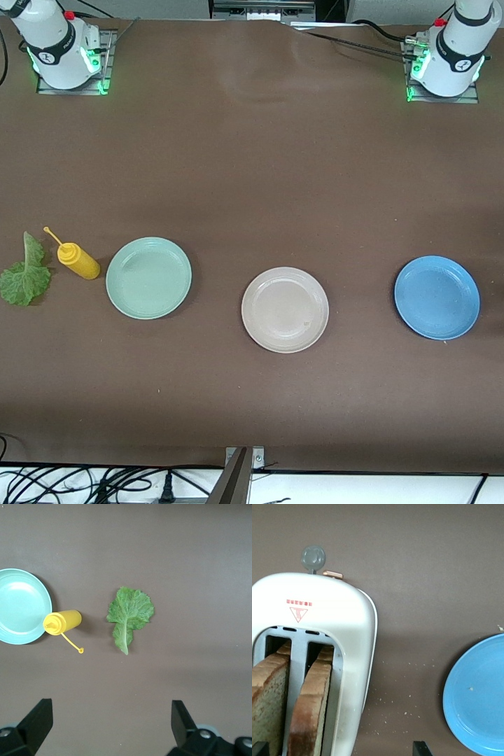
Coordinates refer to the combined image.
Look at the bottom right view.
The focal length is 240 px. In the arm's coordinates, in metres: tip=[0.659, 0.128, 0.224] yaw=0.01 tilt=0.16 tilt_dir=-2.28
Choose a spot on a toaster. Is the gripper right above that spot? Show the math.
Toaster: at (311, 632)
Going straight down, the gripper lands at: (354, 703)
Error right in the image ≈ -0.039 m
Error up in the image ≈ 0.067 m
Image right, in the arm's axes = (cos(yaw), sin(yaw)) = (cos(0.01), sin(0.01)) = (1.000, 0.010)
Image up, in the arm's axes = (-sin(yaw), cos(yaw)) = (-0.010, 1.000)
Move = error right * image right + error up * image up = -0.039 * (1.000, 0.010) + 0.067 * (-0.010, 1.000) = (-0.040, 0.067) m
Goal = tip + move = (0.659, 0.128) + (-0.040, 0.067) = (0.619, 0.195) m
Distance to move = sqrt((-0.040)^2 + 0.067^2) = 0.078 m
Lined up (within 0.02 m)? 0.078 >= 0.02, so no
